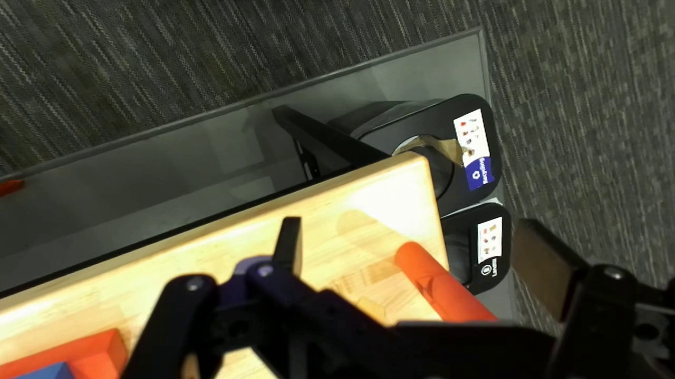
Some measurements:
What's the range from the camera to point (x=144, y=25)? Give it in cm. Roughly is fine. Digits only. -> 114
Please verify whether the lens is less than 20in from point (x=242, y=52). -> No
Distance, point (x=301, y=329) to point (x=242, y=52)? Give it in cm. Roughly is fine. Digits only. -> 130
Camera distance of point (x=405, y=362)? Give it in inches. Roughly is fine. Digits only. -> 3
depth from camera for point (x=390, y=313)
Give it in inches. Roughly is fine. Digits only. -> 19
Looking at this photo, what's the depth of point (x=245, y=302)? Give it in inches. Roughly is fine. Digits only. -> 4
